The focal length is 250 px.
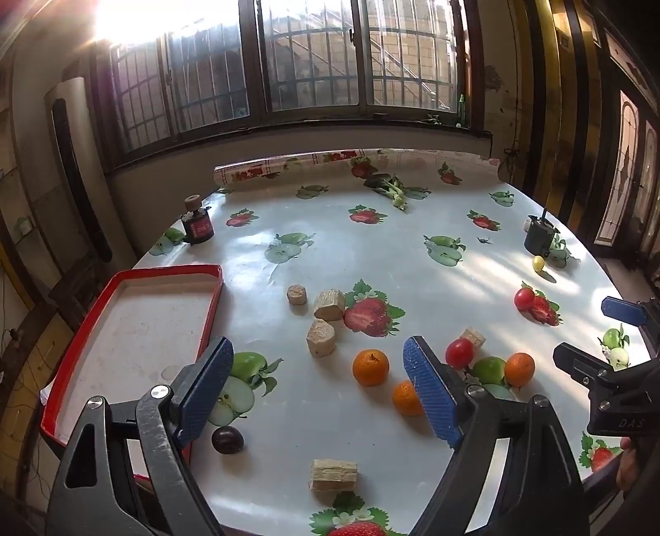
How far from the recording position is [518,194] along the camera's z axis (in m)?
0.53

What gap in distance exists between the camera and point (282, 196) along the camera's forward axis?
0.62 m

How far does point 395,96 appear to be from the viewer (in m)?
1.26

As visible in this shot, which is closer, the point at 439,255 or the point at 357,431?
the point at 357,431

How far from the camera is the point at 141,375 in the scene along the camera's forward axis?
0.743ft

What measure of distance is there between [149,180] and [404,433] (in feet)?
6.72

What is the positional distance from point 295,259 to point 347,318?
147mm

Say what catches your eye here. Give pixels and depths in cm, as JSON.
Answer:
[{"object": "red tray", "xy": [124, 330], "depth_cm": 27.9}, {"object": "table", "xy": [371, 256], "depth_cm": 39.2}, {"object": "red tomato", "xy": [459, 353], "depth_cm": 21.4}, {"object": "cork-like block", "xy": [332, 475], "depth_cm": 14.2}, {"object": "dark plum", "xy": [227, 439], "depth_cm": 17.1}]

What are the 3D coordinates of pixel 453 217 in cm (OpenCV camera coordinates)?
(29.1, -11.3, 48.1)

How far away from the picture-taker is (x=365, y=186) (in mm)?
640

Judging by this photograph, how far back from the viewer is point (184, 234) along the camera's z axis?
0.50m

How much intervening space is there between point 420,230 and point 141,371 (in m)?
0.49

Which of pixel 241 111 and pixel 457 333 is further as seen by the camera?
pixel 241 111

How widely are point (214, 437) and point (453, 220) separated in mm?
540

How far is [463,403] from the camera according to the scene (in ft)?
0.21

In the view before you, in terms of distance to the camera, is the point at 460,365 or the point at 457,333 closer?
the point at 460,365

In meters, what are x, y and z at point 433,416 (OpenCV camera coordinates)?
(0.044, 0.055, 0.077)

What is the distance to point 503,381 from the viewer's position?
0.20 metres
